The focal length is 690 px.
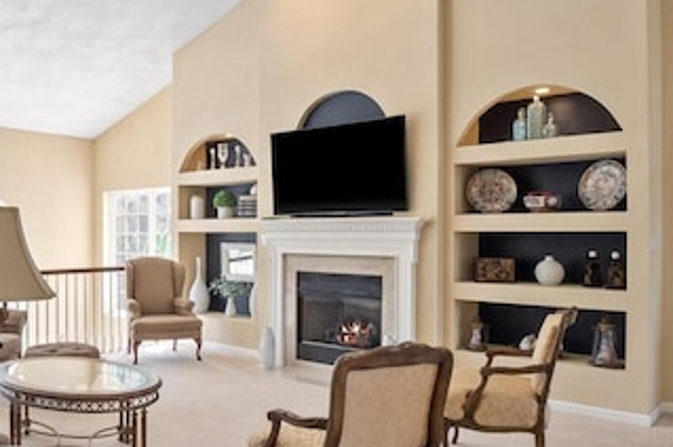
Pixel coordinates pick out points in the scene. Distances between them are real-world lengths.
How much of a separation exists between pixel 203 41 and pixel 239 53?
55 centimetres

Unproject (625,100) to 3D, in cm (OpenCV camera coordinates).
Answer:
(193, -85, 516)

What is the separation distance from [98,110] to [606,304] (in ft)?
20.8

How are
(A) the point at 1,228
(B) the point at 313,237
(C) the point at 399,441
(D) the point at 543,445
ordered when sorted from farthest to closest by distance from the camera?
(B) the point at 313,237 → (D) the point at 543,445 → (C) the point at 399,441 → (A) the point at 1,228

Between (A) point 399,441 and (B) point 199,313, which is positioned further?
(B) point 199,313

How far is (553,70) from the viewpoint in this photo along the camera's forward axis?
545 cm

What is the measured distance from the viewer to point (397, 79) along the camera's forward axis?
239 inches

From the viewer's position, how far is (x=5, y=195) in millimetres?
8353

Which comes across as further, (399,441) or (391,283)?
(391,283)

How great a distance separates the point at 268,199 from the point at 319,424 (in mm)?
4284

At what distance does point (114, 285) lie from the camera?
9257 millimetres

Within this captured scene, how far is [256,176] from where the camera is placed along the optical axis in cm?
702

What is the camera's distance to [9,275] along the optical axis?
74.5 inches

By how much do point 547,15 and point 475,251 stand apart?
194 cm

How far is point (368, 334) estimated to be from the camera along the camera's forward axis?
6345 mm

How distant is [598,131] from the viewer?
18.1 feet

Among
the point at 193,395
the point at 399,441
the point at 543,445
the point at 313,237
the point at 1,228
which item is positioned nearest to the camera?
the point at 1,228

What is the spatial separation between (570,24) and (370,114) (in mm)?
1754

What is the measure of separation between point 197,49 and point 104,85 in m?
1.32

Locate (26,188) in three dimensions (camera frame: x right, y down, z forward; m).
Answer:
(-4.11, -0.46, 8.62)

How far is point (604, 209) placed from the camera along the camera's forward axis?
5.43 meters

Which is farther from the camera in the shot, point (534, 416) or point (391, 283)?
point (391, 283)

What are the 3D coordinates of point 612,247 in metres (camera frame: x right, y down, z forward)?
(2.01, 0.18, 5.60)
